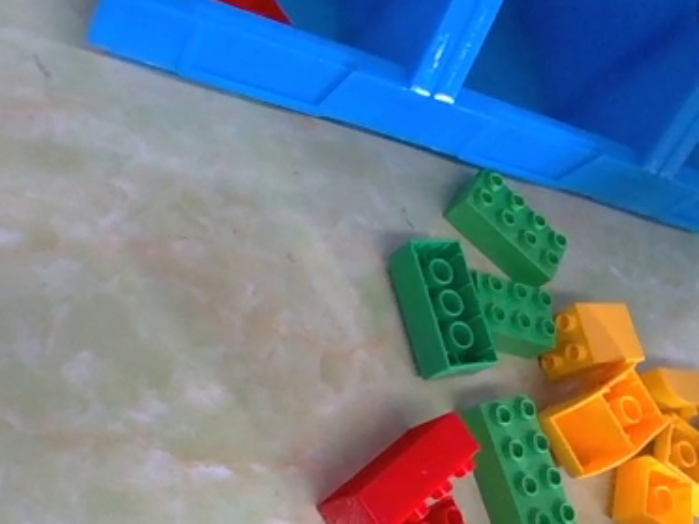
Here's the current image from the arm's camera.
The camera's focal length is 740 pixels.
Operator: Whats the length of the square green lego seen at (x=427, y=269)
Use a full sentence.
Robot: The span of the square green lego seen at (x=427, y=269) along its longest direction is 6.6 centimetres.
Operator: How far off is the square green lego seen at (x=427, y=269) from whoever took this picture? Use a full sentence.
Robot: Judging by eye, the square green lego seen at (x=427, y=269) is 34.8 centimetres from the camera.
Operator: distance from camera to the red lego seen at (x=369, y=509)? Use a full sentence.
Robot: The depth of the red lego seen at (x=369, y=509) is 27.1 centimetres.
